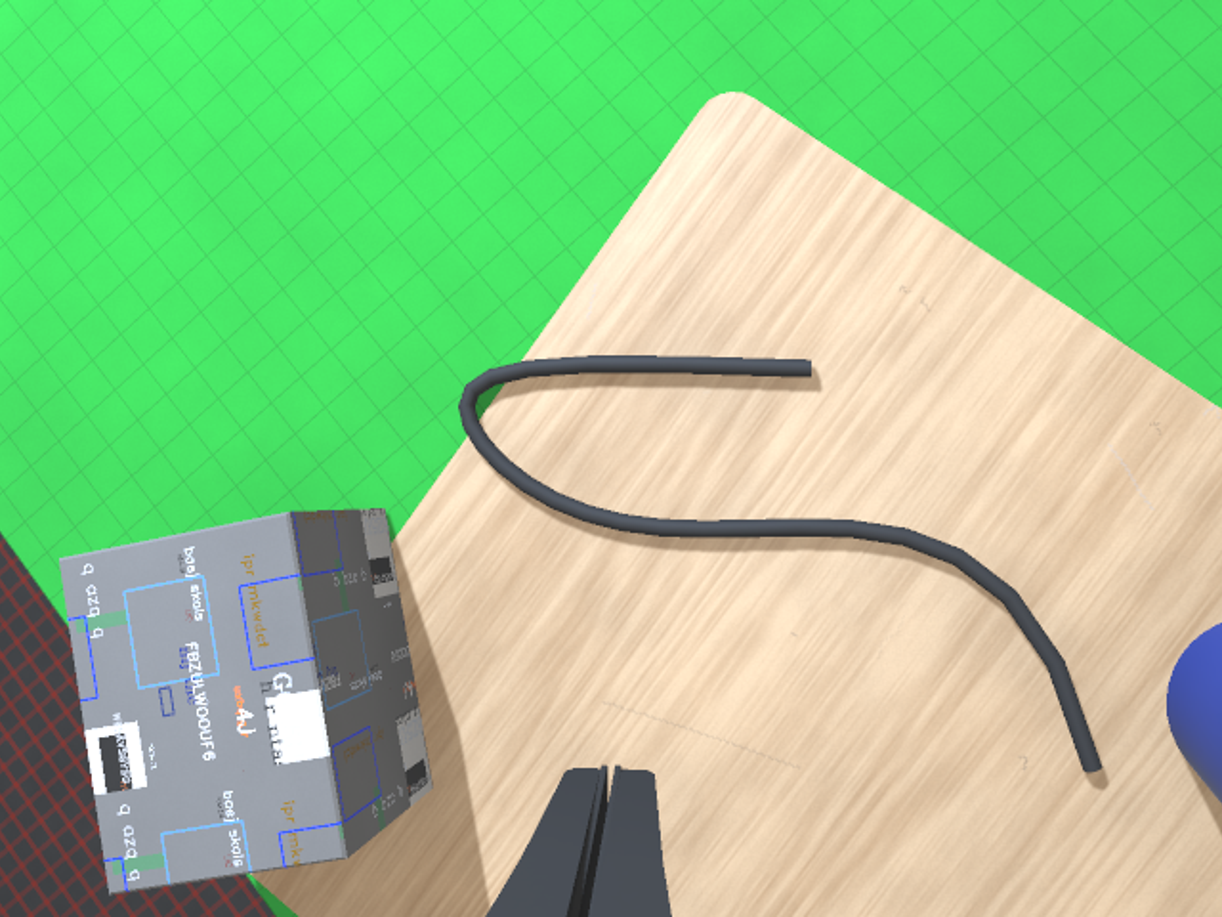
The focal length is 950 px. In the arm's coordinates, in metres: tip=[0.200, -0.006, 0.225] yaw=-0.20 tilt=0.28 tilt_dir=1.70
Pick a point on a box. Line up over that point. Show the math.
Box: pixel (245, 696)
Going straight down, the gripper lands at: (724, 602)
Error right in the image ≈ -0.120 m
Error up in the image ≈ -0.022 m
Image right, in the arm's axes = (cos(yaw), sin(yaw)) = (cos(-0.20), sin(-0.20)) = (0.980, -0.199)
Image up, in the arm's axes = (-sin(yaw), cos(yaw)) = (0.199, 0.980)
Move = error right × image right + error up × image up = -0.120 × (0.980, -0.199) + (-0.022) × (0.199, 0.980) = (-0.122, 0.002) m
Goal = tip + move = (0.200, -0.006) + (-0.122, 0.002) = (0.078, -0.004) m
Length of the move = √((-0.122)² + 0.002²) = 0.122 m
Already lined up (within 0.02 m)? 0.122 ≥ 0.02, so no
